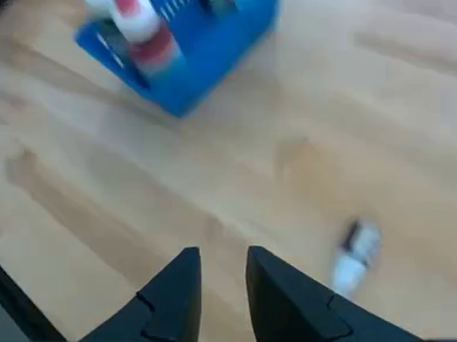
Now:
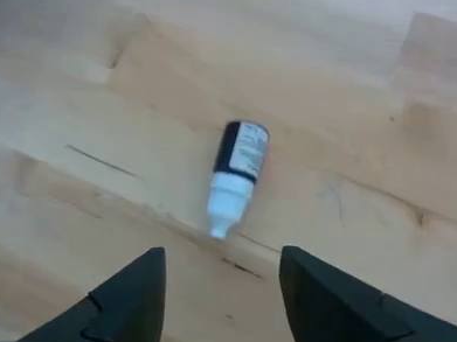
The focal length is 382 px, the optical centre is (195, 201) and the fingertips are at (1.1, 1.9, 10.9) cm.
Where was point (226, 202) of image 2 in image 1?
[347, 276]
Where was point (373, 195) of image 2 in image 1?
out of view
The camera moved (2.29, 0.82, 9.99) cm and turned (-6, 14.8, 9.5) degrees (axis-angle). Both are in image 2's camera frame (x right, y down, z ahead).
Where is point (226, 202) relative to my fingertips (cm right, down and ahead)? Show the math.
Same point in image 1: (347, 276)
Lens distortion: small, but there's too little parallax to triangulate reliably
Depth by eye ~ 15.2 cm
Right of the camera = (x - centre x) * depth / focal length = (226 - 195) * 15.2 / 382 = 1.2 cm
Down from the camera = (y - centre y) * depth / focal length = (202 - 201) * 15.2 / 382 = 0.0 cm
From the fingertips = (right, down, depth) - fingertips = (1.2, 0.0, 15.2) - (1.1, 1.9, 10.9) = (0.1, -1.9, 4.3) cm
Between the fingers? no
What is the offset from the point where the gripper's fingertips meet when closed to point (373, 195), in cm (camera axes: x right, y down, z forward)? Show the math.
Same point in image 1: out of view, so can't triangulate
Depth by eye ~ 16.1 cm
Right of the camera = (x - centre x) * depth / focal length = (373 - 195) * 16.1 / 382 = 7.5 cm
Down from the camera = (y - centre y) * depth / focal length = (195 - 201) * 16.1 / 382 = -0.3 cm
From the fingertips = (right, down, depth) - fingertips = (7.5, -0.3, 16.1) - (1.1, 1.9, 10.9) = (6.4, -2.2, 5.2) cm
Between the fingers? no
